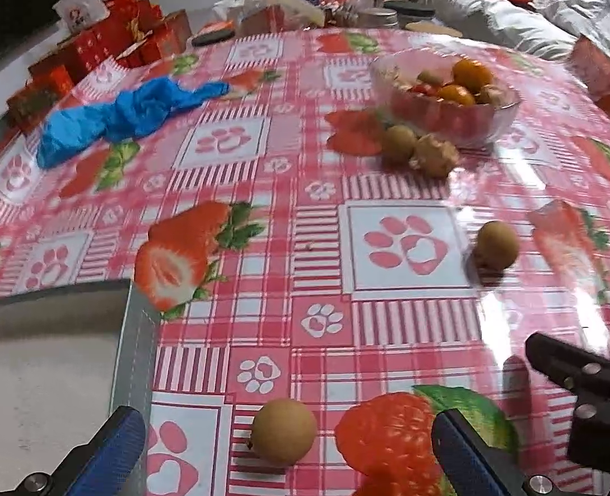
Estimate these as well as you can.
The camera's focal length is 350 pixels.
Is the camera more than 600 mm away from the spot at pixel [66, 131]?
No
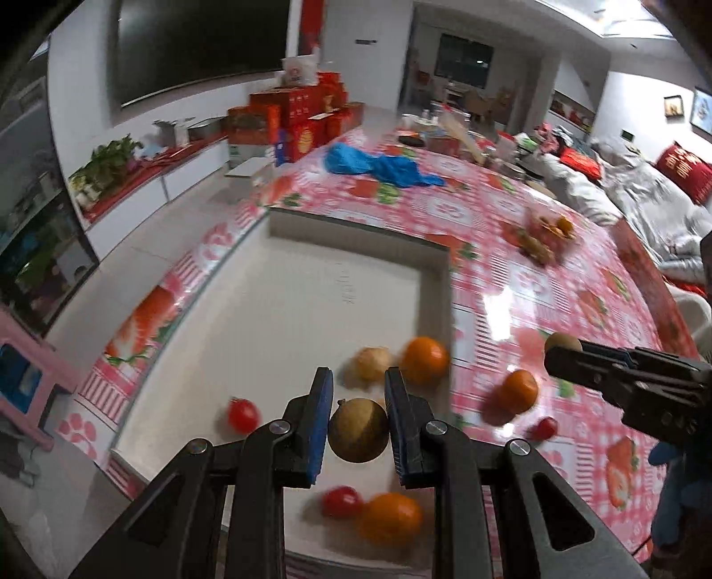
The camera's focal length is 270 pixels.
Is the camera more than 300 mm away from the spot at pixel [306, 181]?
Yes
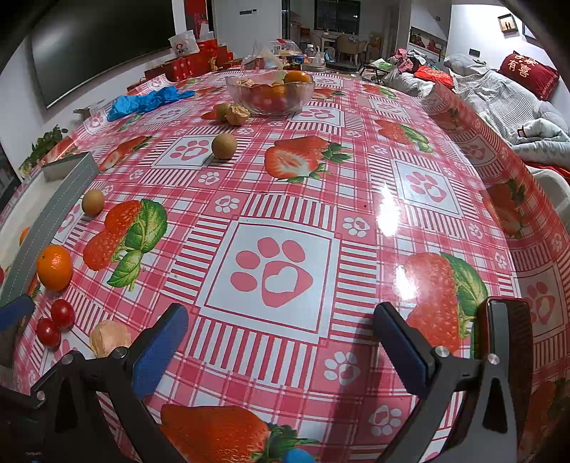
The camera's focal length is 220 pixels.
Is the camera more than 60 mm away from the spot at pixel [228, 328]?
Yes
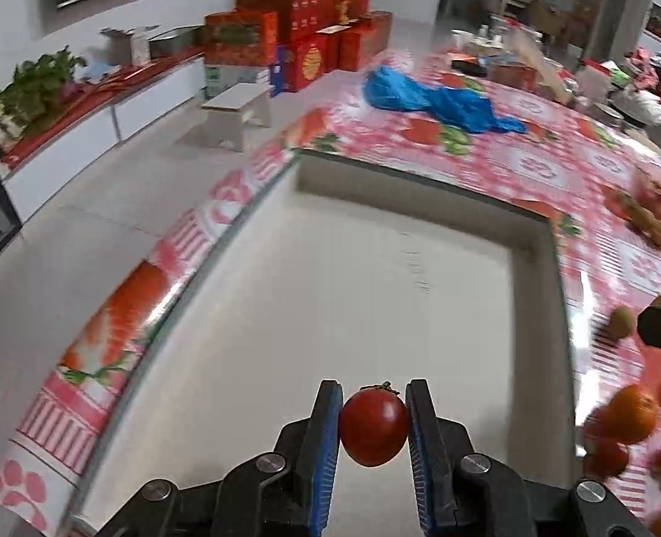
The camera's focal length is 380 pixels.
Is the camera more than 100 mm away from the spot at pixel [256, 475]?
No
